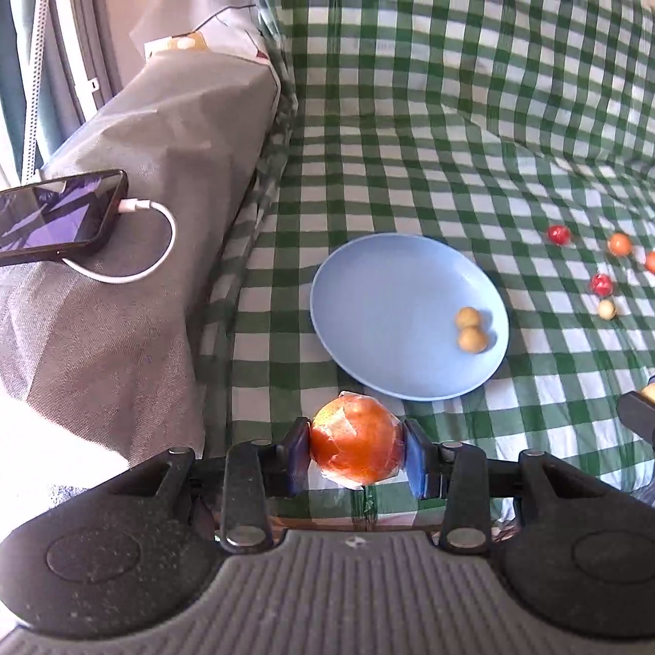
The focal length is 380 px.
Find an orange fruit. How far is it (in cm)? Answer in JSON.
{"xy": [355, 439], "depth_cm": 12.5}
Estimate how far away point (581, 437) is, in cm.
32.0
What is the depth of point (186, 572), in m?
0.047
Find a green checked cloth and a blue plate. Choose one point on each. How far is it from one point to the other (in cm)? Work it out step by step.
Green checked cloth: pixel (419, 150), depth ≈ 54.3 cm
Blue plate: pixel (369, 302), depth ≈ 37.1 cm
Gap in the image plane ≈ 27.6 cm
Depth gap = 54.3 - 37.1 = 17.2 cm
Total distance = √(gap in the image plane² + depth gap²) = √(27.6² + 17.2²) = 32.5 cm
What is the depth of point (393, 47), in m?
0.493
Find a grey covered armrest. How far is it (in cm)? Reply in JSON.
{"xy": [142, 302], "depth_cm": 20.8}
